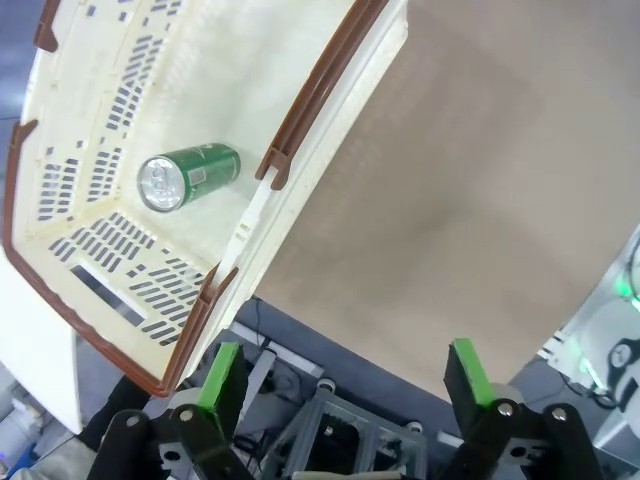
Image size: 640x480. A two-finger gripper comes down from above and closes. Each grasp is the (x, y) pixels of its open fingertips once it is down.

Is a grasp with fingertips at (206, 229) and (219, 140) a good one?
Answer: No

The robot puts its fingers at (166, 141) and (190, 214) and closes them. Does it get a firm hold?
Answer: Yes

